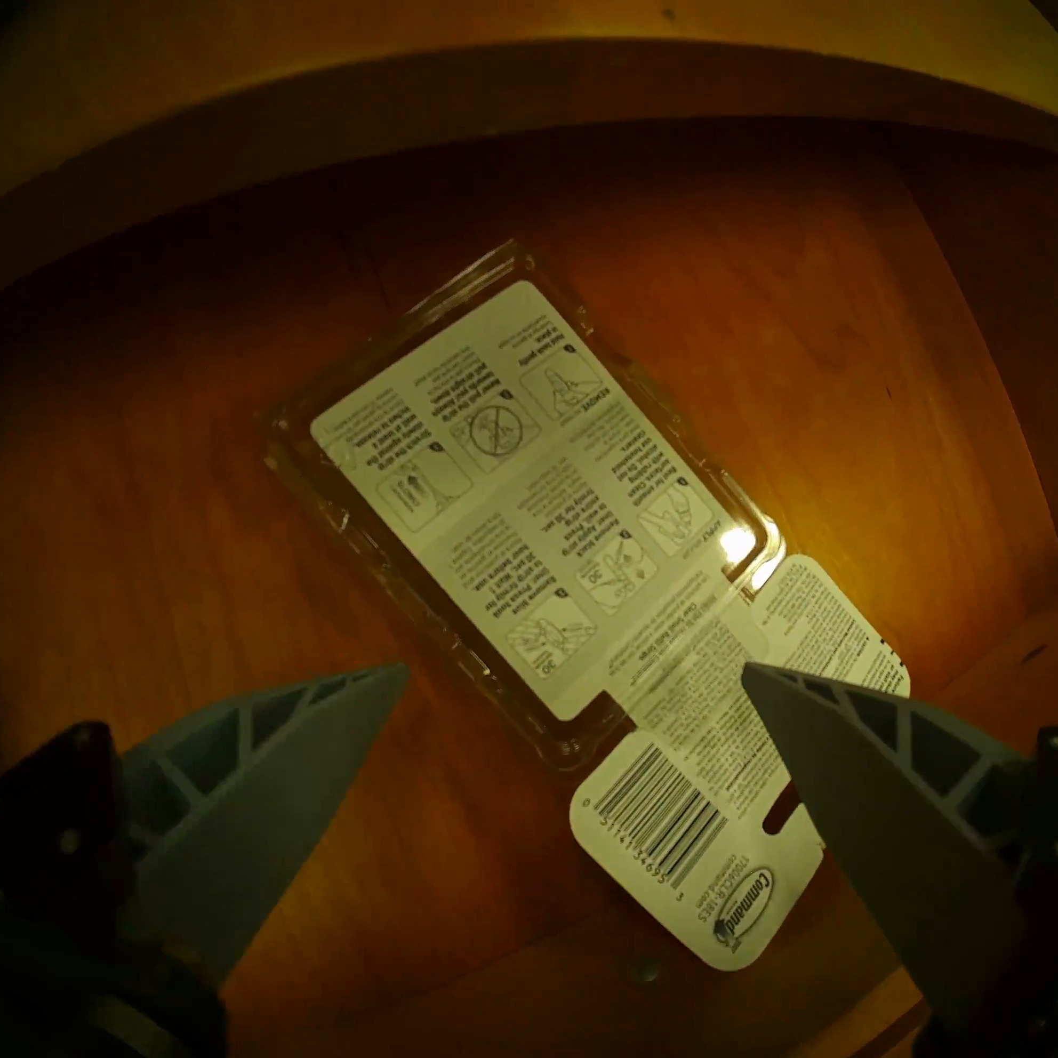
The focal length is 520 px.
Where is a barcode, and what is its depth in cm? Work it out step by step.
Location: (668, 824)
Edges: (620, 776), (700, 858)
Size in pixels = sqrt((700 - 620)^2 + (858 - 776)^2) = 115 px
Real size: about 2.7 cm
Depth = focal length * real size / size in pixels = 520 * 2.7 / 115 = 12.2 cm
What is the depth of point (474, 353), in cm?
12.6
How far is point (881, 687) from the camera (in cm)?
14.1
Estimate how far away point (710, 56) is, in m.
0.071
